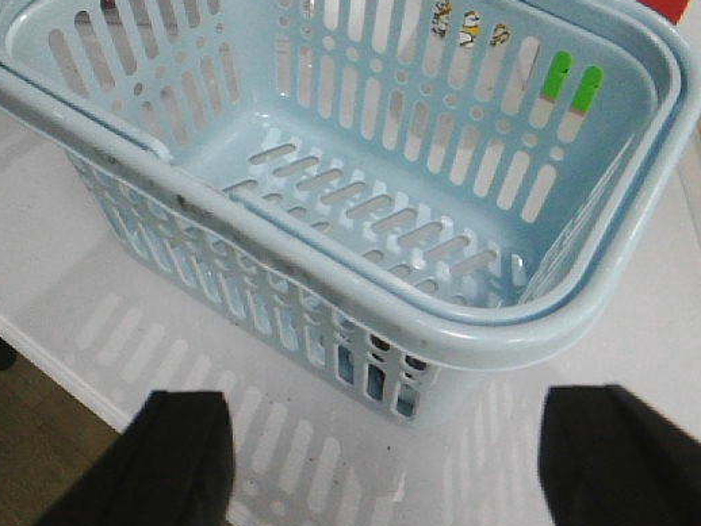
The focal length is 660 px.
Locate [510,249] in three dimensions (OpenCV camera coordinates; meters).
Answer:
(0.114, -0.010, 0.470)

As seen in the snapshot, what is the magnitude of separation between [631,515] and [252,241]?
0.631 ft

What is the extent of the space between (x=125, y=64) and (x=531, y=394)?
0.33 metres

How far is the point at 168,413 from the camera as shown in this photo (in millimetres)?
103

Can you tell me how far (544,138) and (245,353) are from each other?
0.23 metres

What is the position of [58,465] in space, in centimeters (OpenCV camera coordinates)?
(-49.6, 34.6, 116.5)

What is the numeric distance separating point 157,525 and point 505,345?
6.62 inches

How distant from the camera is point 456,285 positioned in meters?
0.45

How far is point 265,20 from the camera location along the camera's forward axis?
0.46 metres

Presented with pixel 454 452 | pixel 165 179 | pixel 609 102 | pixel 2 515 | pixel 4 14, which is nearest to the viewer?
pixel 165 179

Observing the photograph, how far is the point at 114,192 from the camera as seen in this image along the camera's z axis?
1.178 ft

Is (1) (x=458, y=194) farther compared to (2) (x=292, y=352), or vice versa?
(1) (x=458, y=194)

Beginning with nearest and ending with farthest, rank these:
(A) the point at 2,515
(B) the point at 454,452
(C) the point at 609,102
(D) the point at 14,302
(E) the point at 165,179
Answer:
1. (E) the point at 165,179
2. (C) the point at 609,102
3. (B) the point at 454,452
4. (D) the point at 14,302
5. (A) the point at 2,515

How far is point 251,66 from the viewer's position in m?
0.49

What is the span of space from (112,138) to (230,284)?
0.438ft

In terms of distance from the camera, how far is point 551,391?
0.350 ft

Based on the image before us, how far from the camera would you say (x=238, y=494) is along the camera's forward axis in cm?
37.9

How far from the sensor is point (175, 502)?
0.08 metres

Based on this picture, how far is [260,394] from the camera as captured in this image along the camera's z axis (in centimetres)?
41.1

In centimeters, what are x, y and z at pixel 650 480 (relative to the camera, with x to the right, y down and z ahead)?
(3.9, 2.8, 8.6)

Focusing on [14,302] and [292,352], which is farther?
[14,302]

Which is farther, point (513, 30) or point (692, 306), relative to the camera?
point (692, 306)

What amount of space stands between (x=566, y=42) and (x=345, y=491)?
277mm
